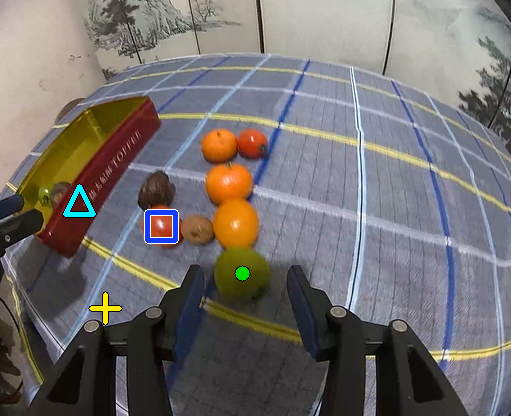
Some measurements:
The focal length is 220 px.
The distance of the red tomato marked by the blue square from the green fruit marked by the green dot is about 3 in.
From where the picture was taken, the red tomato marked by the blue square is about 6 in away.
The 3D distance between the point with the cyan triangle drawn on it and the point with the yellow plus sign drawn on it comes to 5 in.
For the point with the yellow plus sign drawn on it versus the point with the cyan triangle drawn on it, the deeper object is the point with the cyan triangle drawn on it.
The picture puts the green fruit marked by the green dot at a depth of 5 in.
